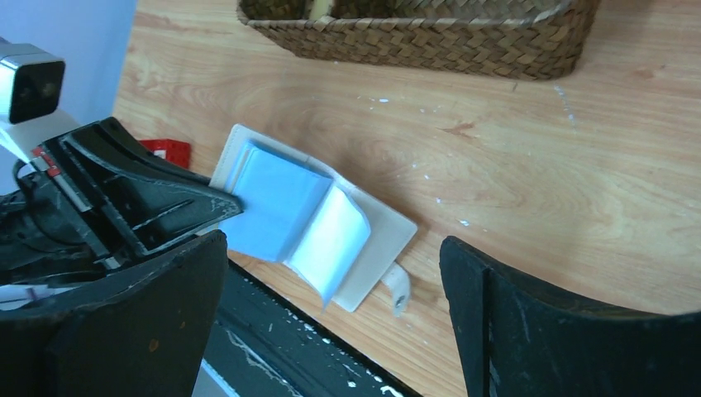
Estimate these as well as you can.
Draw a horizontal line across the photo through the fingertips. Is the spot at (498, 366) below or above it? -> Below
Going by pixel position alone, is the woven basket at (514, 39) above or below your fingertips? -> Above
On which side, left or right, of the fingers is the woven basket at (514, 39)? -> Right
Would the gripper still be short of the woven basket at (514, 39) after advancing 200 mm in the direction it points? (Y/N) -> N
